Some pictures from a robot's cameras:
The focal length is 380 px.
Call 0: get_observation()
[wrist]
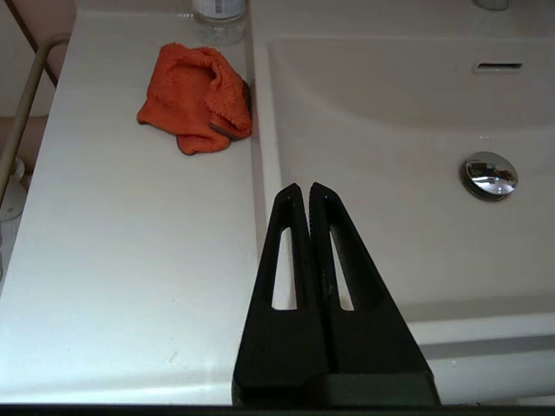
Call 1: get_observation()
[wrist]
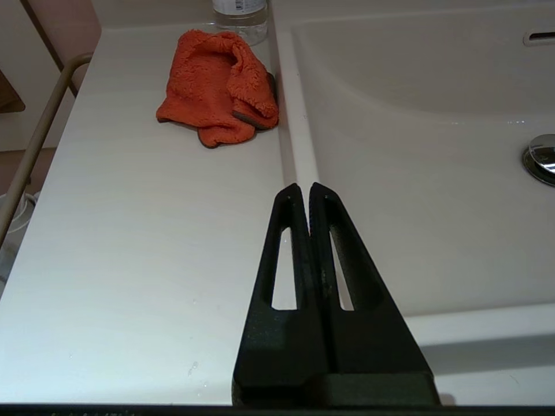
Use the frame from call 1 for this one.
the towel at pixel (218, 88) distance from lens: 35.4 cm
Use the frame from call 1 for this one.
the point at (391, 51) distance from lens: 41.3 cm
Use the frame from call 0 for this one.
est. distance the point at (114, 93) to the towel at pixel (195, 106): 11.6 cm
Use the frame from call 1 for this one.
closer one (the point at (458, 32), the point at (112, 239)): The point at (112, 239)
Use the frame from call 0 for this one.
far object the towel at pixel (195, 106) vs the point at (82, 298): The towel at pixel (195, 106)
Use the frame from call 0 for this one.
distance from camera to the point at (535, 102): 49.1 cm
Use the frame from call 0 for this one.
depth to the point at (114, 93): 42.7 cm
